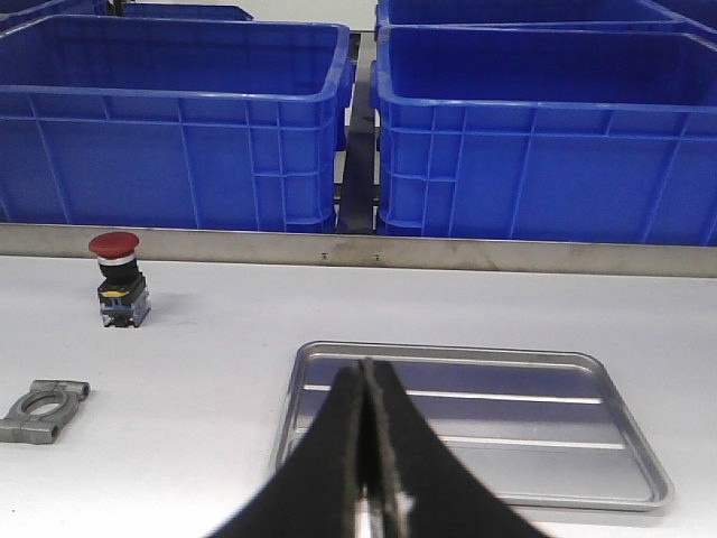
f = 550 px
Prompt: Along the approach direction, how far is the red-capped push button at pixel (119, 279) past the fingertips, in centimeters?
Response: 33.0 centimeters

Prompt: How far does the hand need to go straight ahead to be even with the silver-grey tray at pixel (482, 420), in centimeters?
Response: 22.1 centimeters

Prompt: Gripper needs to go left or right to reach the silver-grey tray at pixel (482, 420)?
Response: right

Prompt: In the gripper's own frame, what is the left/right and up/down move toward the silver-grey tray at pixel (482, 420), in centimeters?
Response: 8.3 centimeters to the right, 16.9 centimeters down

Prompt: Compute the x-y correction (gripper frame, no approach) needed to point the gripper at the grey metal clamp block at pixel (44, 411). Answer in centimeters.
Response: 21.7 centimeters to the left, 16.2 centimeters down

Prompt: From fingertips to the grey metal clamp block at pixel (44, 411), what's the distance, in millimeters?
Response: 348 millimeters

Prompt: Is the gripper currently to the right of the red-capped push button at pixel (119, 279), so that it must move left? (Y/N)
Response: Y

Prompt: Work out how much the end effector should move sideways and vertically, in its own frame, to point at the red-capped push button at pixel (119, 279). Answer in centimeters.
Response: 20.3 centimeters to the left, 11.1 centimeters down

